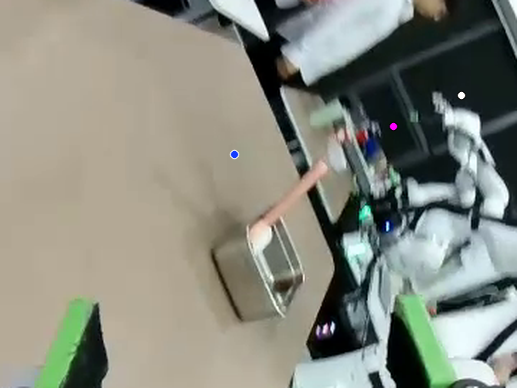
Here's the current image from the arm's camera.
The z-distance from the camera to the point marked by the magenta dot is 16 ft.
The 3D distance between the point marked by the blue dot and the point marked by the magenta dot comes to 14 ft.
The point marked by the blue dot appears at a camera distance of 3 ft.
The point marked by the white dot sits 16 ft from the camera.
